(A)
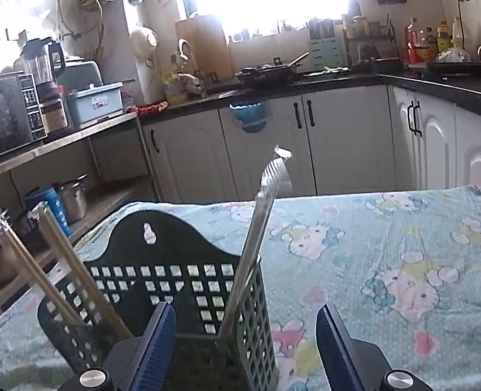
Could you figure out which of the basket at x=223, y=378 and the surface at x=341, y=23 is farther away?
surface at x=341, y=23
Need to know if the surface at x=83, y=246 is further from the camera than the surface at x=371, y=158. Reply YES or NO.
NO.
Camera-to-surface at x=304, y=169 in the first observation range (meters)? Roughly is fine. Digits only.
1.7
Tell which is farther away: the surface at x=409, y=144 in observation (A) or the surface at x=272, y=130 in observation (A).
surface at x=272, y=130 in observation (A)
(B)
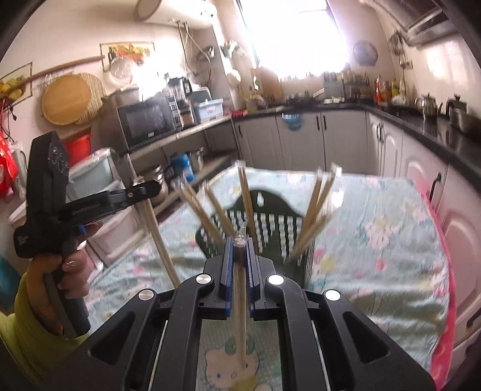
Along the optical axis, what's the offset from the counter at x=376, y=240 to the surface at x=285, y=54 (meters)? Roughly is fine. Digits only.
1.4
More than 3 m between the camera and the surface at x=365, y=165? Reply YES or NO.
NO.
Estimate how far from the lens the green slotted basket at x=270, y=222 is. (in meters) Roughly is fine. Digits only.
0.3
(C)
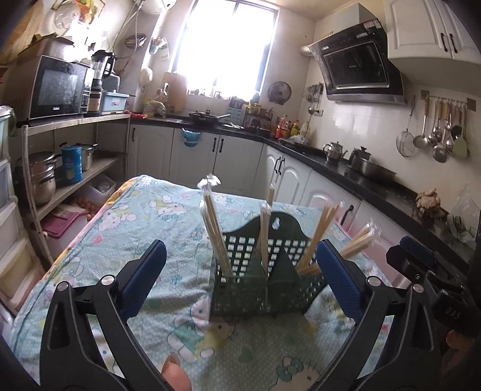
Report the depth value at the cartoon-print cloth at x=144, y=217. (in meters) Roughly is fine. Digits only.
0.4
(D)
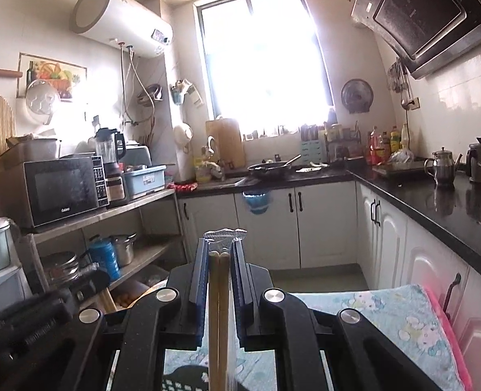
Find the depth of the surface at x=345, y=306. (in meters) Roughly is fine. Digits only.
0.5
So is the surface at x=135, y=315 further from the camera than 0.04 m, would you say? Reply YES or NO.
YES.
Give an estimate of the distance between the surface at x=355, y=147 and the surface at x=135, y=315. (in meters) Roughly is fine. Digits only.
2.1
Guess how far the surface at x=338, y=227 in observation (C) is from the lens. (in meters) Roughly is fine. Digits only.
0.6
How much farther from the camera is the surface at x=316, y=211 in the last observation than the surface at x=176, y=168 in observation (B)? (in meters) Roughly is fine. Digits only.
0.4
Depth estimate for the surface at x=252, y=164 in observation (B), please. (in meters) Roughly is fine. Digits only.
1.9
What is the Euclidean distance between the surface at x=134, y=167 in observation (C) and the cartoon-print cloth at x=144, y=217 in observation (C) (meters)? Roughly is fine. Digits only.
1.3
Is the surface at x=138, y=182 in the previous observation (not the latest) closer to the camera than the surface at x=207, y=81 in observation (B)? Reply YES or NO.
YES.
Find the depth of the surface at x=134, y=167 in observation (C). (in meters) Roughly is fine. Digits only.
1.5
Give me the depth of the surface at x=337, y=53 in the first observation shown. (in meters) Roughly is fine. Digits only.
1.9
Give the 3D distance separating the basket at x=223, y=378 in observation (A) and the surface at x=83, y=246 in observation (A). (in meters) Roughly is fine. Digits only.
0.5
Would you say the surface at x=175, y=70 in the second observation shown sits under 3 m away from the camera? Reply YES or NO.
YES.
